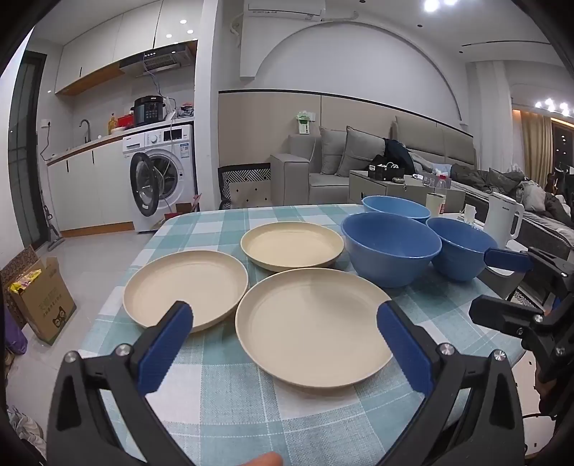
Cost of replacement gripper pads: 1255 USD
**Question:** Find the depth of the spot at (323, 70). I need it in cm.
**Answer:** about 182.6 centimetres

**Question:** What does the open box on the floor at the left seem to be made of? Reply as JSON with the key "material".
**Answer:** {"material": "cardboard"}

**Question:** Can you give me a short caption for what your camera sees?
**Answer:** Plates and bowls on a checked tablecloth

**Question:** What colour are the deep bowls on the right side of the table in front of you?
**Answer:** The deep bowls are blue.

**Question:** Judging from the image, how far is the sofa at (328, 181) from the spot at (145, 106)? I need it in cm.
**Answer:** about 164.7 centimetres

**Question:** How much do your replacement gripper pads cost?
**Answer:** 1255 USD

